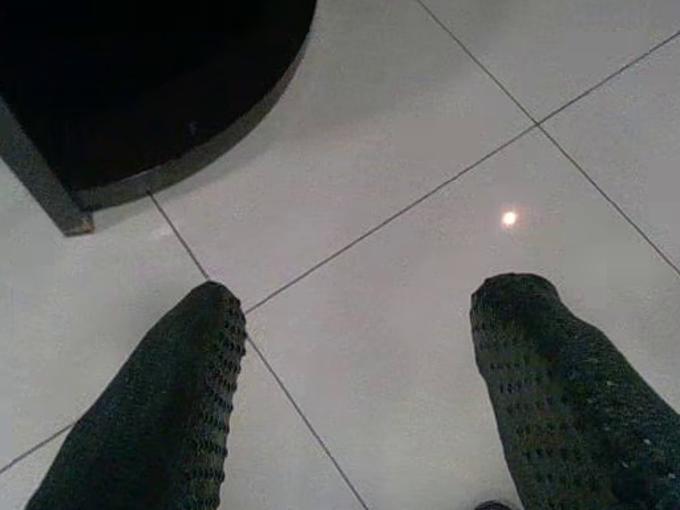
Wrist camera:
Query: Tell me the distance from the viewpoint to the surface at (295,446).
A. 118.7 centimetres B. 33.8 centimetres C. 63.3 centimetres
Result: C. 63.3 centimetres
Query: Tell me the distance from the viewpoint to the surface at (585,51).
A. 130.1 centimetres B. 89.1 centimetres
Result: B. 89.1 centimetres
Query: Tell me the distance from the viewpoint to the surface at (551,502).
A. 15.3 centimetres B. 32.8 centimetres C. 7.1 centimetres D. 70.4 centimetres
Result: C. 7.1 centimetres
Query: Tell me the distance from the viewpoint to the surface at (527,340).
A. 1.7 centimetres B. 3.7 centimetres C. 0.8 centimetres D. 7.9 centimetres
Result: D. 7.9 centimetres
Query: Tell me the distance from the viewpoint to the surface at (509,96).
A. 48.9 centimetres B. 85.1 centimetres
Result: B. 85.1 centimetres
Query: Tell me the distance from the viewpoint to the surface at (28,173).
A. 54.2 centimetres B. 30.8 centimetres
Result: A. 54.2 centimetres
